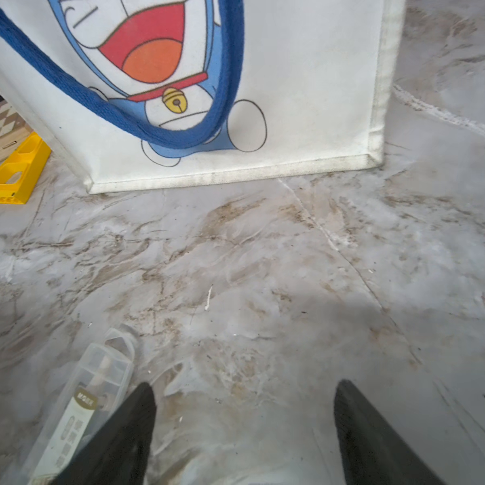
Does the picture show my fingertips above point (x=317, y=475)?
yes

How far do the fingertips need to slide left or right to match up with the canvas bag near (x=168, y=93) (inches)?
left: 2.3 inches

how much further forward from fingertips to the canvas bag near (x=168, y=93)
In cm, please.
16.4 centimetres

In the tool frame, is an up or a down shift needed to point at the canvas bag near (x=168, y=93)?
up

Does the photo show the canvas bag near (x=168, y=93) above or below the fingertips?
above

